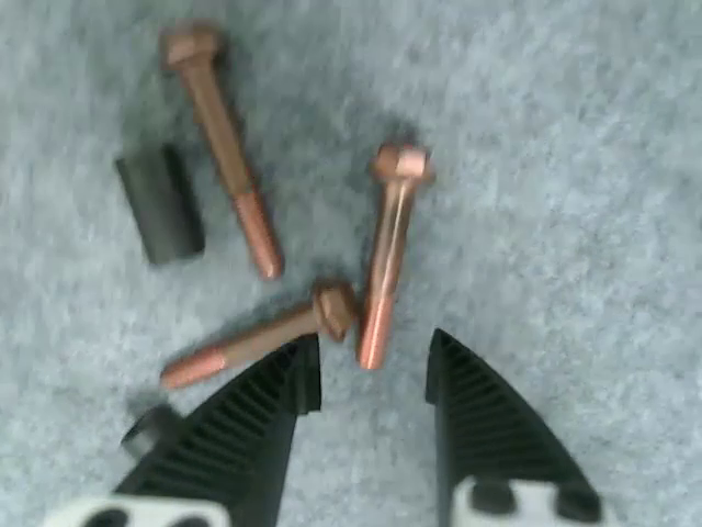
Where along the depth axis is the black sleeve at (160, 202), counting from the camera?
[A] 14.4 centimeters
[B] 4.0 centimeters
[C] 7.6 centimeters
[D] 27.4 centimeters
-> A
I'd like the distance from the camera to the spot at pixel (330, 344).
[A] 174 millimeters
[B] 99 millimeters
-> A
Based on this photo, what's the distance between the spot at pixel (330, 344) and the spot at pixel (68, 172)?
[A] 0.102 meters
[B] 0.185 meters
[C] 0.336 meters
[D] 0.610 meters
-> A
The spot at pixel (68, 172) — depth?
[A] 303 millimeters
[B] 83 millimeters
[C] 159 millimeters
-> C
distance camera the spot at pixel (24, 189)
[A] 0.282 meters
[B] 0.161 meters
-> B
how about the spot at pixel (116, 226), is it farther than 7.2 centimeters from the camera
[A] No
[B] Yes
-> B
